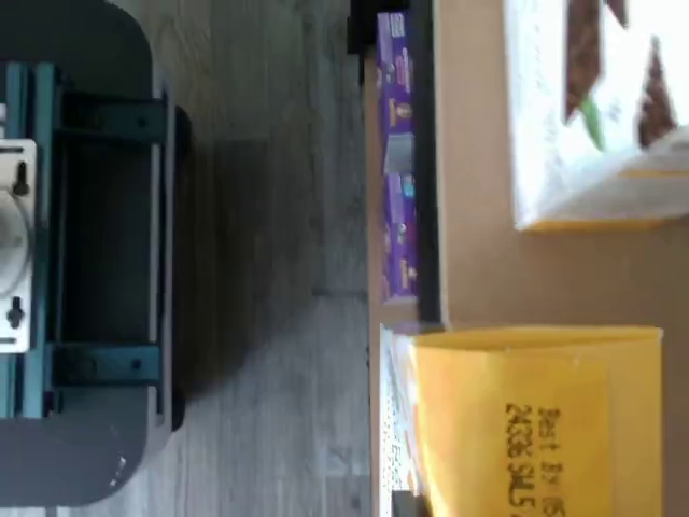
farther from viewpoint the spot at (219, 50) vs the spot at (498, 65) ... the spot at (219, 50)
distance from camera to the spot at (628, 101) ... 0.15 metres
closest to lens, the spot at (645, 135) or the spot at (398, 252) ... the spot at (645, 135)
